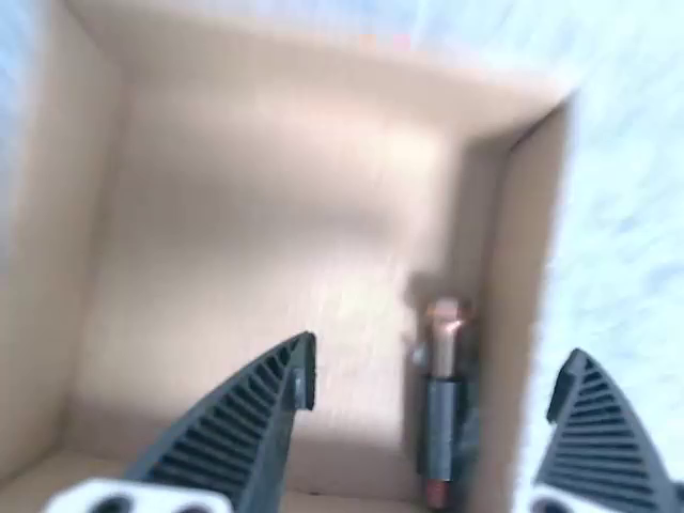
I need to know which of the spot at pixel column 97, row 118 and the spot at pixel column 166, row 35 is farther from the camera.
The spot at pixel column 97, row 118
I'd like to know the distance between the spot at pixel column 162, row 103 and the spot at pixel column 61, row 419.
About 12.2 cm
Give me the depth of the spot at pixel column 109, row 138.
About 18.2 cm
